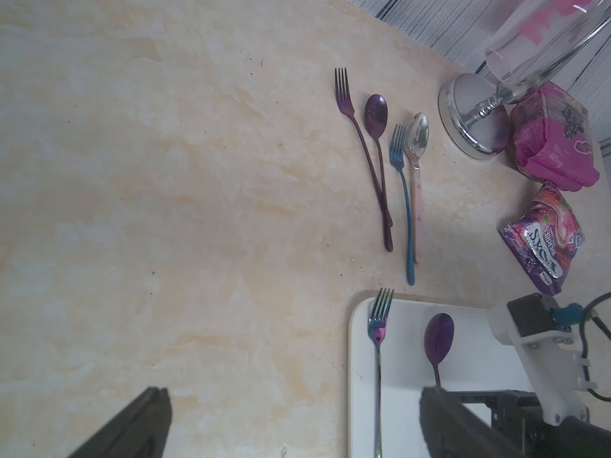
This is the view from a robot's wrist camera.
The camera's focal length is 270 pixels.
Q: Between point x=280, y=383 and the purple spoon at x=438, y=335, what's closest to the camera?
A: point x=280, y=383
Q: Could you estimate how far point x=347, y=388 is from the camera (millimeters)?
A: about 277 millimeters
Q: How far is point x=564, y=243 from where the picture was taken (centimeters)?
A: about 47.6 centimeters
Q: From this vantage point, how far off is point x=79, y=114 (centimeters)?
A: about 22.4 centimeters
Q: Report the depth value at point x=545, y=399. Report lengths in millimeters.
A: about 227 millimeters
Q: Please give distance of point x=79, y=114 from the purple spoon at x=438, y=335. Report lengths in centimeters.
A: about 42.6 centimeters
